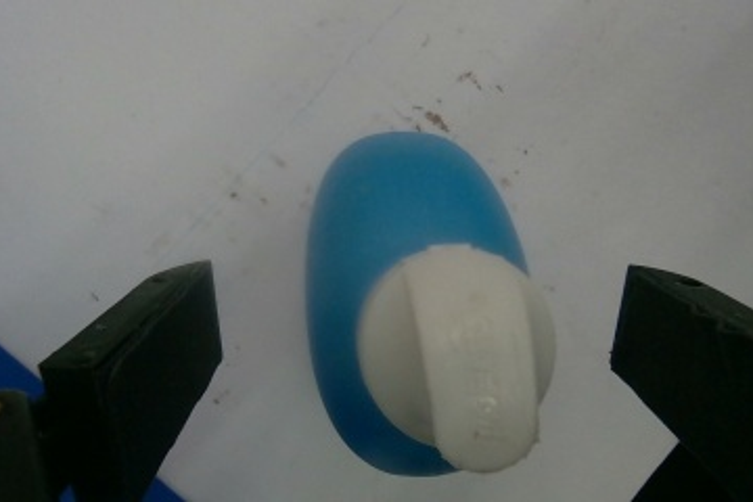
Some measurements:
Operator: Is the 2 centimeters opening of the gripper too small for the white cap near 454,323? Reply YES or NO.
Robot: YES
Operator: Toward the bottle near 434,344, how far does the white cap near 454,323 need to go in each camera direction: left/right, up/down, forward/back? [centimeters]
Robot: 0.3 centimeters left, 0.3 centimeters down, 0.1 centimeters back
